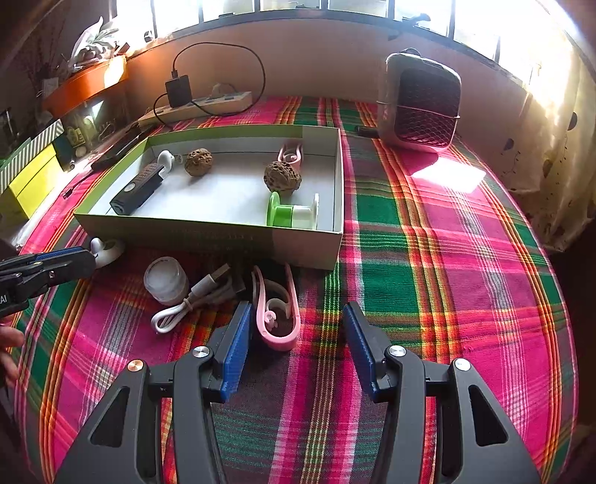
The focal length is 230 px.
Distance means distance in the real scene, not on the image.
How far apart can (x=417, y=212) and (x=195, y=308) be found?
0.190 m

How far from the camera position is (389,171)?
0.222m

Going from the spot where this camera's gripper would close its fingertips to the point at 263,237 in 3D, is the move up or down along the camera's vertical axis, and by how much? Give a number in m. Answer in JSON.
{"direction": "up", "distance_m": 0.043}

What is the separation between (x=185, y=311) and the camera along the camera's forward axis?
0.390 feet

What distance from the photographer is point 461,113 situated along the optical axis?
0.361 m

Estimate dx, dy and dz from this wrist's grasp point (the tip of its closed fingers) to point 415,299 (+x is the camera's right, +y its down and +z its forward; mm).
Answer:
(75, -5, 1)

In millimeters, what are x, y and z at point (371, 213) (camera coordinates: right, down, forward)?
(62, -30, 180)

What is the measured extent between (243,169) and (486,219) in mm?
263

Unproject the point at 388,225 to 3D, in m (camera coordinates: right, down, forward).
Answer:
(0.073, -0.019, 0.171)

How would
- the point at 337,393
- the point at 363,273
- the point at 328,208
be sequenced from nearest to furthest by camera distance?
the point at 337,393 < the point at 363,273 < the point at 328,208

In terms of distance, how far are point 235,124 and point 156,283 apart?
0.951ft

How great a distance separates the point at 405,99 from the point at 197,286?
0.278 meters

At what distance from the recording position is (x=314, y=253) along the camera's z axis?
5.24 inches

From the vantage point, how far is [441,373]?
6.3 centimetres

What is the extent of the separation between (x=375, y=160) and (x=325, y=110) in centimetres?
20.0

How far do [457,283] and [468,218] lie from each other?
89mm

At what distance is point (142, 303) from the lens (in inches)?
5.01

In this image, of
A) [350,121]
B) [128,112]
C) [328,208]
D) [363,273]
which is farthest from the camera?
[128,112]

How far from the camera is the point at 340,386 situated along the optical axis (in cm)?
10.1

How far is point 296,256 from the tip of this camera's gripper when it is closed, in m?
0.033

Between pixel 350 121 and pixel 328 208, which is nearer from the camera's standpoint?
pixel 328 208

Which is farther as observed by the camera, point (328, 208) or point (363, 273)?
point (328, 208)

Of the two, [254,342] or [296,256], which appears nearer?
[254,342]

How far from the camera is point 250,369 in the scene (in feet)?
0.351

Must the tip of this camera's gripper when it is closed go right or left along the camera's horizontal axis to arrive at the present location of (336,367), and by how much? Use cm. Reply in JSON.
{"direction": "right", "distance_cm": 2.0}

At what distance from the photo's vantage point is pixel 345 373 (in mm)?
105

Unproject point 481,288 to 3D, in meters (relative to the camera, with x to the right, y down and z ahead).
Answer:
(0.141, 0.029, 0.131)
